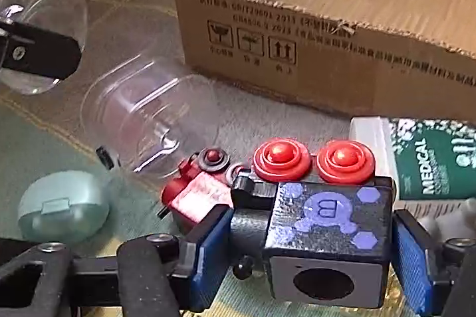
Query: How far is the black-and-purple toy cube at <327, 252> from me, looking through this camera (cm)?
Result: around 11.6cm
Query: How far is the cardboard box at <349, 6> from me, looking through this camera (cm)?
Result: around 40.8cm
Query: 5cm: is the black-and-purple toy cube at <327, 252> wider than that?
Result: no
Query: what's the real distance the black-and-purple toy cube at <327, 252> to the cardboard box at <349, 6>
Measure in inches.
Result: around 12.4in
